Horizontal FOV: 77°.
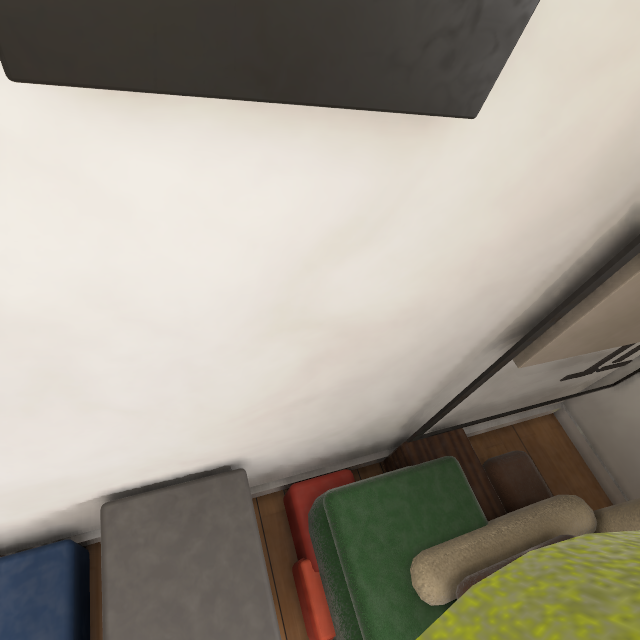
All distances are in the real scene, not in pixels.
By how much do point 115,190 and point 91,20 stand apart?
7.72 inches

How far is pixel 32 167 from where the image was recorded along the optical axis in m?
0.39

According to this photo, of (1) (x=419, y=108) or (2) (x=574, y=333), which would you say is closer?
(1) (x=419, y=108)

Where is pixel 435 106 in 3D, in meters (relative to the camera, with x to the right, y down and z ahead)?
(0.116, -0.214, 0.401)

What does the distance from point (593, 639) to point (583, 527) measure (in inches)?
69.63

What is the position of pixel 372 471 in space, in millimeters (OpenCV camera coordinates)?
(267, 771, 2034)

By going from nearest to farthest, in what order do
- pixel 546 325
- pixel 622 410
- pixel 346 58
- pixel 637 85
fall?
pixel 346 58 → pixel 637 85 → pixel 546 325 → pixel 622 410

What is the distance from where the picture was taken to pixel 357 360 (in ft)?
3.31

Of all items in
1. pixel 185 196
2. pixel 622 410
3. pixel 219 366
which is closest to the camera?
pixel 185 196

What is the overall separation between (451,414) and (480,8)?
170.5 centimetres

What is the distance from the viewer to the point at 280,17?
11.72 inches

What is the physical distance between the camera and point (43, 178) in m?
0.41

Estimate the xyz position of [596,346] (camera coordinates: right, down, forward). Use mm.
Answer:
(865, 83, 1251)

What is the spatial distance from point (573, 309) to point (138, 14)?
106.9 centimetres

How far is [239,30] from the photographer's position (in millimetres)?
296

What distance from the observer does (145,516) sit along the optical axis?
1220mm

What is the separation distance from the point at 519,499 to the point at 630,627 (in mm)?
1927

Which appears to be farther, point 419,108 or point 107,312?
point 107,312

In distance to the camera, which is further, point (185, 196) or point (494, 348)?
point (494, 348)

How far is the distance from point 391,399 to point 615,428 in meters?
1.65

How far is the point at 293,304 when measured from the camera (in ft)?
2.37

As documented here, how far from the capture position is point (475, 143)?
54.4 centimetres

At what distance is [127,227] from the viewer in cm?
48.2
